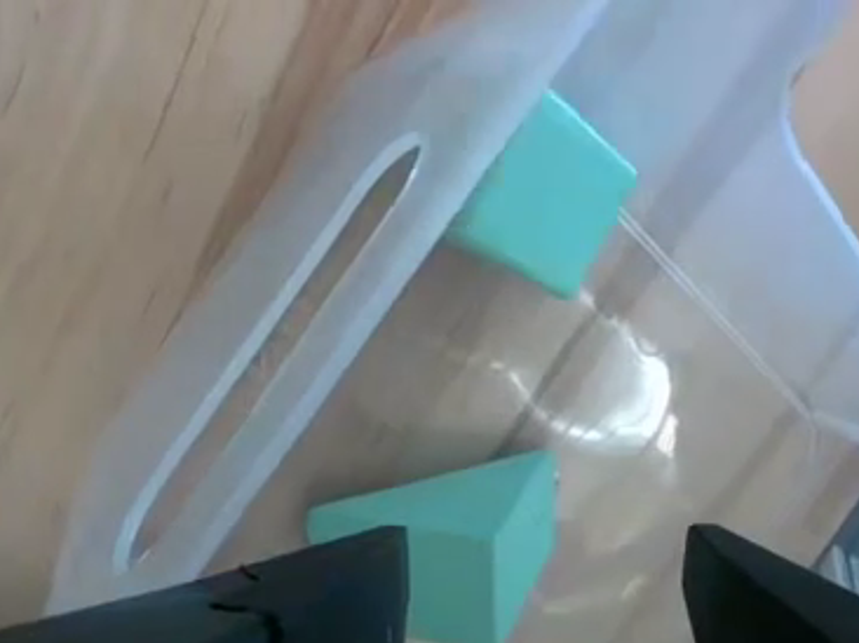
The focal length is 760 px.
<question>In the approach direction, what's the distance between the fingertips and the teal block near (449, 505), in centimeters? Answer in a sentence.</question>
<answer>To be level with the teal block near (449, 505), the gripper must still advance 4.8 centimetres.</answer>
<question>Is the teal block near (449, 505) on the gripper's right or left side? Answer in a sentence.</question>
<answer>Measured against the claw, the teal block near (449, 505) lies left.</answer>
